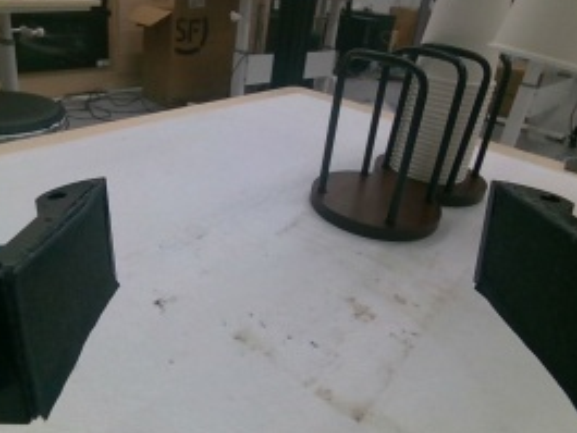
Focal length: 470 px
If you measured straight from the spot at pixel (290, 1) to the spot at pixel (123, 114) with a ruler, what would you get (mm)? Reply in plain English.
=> The distance from the spot at pixel (290, 1) to the spot at pixel (123, 114) is 1354 millimeters.
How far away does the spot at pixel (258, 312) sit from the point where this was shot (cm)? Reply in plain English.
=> The distance from the camera to the spot at pixel (258, 312) is 26.8 centimeters.
